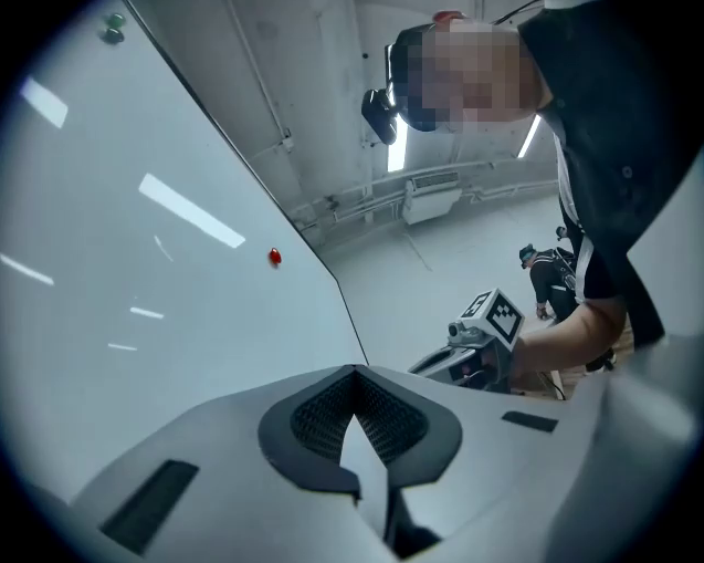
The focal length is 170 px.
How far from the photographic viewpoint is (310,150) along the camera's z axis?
1491 mm

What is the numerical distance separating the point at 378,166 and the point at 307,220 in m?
1.21

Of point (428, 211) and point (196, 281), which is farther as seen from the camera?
point (428, 211)

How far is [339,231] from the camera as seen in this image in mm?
2787

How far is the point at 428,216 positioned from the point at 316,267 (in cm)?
271.1

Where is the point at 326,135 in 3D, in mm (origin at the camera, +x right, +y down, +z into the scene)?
(-264, -1524, 1399)

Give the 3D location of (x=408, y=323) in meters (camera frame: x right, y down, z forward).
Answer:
(0.778, 0.582, 2.203)

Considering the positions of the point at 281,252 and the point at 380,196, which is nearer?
the point at 281,252

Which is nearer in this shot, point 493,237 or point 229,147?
point 229,147

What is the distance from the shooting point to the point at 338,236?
280.8cm

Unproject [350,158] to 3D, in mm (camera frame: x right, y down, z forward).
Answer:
(-13, -1473, 1734)

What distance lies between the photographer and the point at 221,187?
0.590ft

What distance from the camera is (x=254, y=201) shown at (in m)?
0.27

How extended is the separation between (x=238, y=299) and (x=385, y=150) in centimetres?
242.2

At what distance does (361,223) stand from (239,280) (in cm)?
283.8

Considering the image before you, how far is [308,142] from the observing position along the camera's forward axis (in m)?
1.40

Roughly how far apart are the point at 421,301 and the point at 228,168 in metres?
2.46

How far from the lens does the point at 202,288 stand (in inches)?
4.53

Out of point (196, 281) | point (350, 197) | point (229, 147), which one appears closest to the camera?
point (196, 281)

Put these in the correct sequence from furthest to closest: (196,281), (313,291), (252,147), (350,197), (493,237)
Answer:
1. (493,237)
2. (350,197)
3. (252,147)
4. (313,291)
5. (196,281)

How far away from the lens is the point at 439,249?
259.1 centimetres

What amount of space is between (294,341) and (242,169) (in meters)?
0.34

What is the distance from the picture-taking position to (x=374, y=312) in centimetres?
233.4
